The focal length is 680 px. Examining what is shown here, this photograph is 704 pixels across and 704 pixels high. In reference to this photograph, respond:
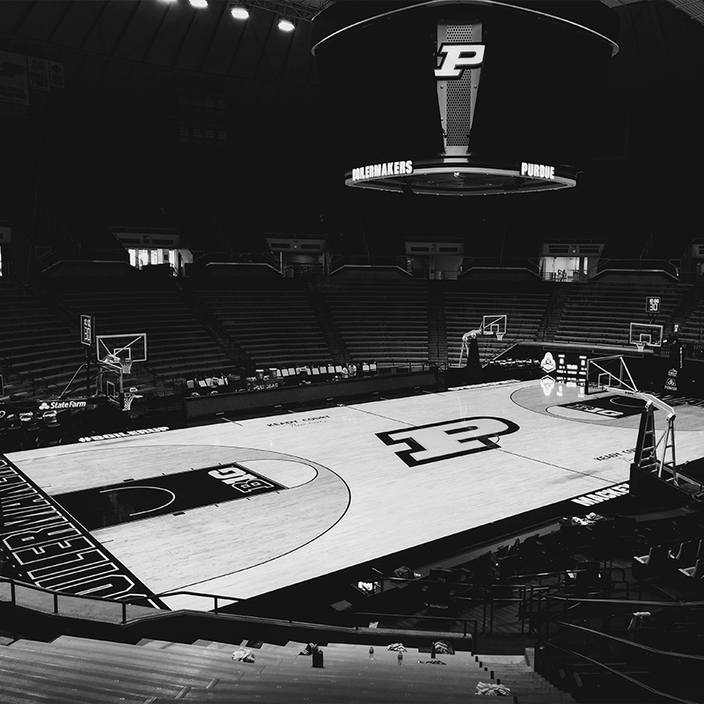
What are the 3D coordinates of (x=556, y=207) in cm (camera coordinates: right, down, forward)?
(1186, -839, 3919)

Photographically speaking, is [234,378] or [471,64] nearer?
[471,64]

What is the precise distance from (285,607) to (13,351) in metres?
18.5

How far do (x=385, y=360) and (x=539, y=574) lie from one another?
22616mm

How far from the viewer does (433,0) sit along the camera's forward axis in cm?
1647

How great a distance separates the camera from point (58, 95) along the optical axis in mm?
31922

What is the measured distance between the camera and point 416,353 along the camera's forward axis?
32562 millimetres

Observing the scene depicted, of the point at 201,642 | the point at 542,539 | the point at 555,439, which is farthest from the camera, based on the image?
the point at 555,439

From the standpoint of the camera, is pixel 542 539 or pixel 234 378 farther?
pixel 234 378

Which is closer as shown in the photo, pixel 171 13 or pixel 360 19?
pixel 360 19

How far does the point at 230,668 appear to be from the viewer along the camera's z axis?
22.2ft

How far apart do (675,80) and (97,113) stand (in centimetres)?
2887

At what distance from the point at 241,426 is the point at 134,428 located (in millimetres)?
3246

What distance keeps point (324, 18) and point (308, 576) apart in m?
14.8

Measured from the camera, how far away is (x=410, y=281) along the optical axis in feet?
123

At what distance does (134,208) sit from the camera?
3559cm

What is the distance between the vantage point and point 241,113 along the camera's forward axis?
36.5 m

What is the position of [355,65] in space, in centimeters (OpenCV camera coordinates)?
(11, -797, 1881)

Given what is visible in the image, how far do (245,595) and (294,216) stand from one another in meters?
30.7

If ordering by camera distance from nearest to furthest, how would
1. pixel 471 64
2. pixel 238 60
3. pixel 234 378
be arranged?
pixel 471 64
pixel 234 378
pixel 238 60

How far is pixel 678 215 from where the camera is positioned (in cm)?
3684

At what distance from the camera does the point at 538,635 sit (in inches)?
307

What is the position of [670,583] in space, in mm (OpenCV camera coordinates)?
(4759, 3469, 10109)
